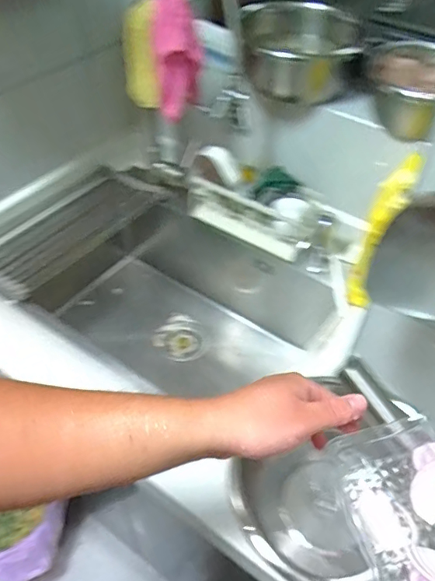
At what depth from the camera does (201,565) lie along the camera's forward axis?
1220 mm

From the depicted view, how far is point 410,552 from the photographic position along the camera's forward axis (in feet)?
1.17

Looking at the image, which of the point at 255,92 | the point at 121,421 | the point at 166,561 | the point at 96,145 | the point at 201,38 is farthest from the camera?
the point at 166,561

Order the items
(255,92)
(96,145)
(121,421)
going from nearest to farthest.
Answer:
(121,421) < (255,92) < (96,145)

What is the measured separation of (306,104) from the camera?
2.663 ft

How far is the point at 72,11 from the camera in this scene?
0.81 m

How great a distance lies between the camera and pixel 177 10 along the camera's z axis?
0.67m

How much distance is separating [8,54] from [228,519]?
0.73m

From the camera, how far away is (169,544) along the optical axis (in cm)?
124.7

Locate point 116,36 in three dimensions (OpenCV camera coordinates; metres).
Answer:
(-0.176, -0.442, 0.890)

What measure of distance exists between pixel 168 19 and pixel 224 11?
0.285ft

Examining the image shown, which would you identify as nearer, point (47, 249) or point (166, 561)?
point (47, 249)

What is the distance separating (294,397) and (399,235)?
0.477 ft

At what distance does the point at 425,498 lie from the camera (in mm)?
385

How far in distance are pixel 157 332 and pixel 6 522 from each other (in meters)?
0.68

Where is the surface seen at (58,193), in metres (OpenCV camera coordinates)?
(-0.312, -0.190, 0.980)

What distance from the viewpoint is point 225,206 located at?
93.8 centimetres

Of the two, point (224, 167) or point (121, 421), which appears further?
point (224, 167)

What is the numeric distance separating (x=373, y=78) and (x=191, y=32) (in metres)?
0.30

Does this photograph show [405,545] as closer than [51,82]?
Yes

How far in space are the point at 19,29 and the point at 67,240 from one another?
34.1 centimetres

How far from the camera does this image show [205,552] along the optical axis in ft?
4.05

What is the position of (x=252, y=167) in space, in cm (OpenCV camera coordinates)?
(6.4, -22.6, 92.8)
